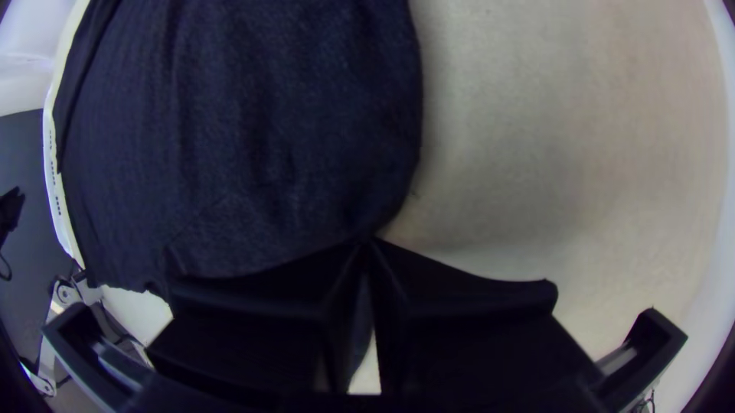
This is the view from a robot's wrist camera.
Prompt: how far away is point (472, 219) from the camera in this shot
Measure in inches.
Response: Close to 4.0 inches.

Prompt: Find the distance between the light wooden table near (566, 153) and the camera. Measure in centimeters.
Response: Maybe 8.8 centimeters.

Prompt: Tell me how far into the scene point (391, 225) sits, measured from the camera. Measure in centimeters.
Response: 10.9 centimeters from the camera.

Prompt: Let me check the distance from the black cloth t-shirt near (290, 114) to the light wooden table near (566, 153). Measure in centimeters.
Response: Around 12.0 centimeters, point to point.

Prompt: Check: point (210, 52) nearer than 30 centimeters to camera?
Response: Yep.

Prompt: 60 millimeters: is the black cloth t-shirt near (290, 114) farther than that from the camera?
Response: Yep.

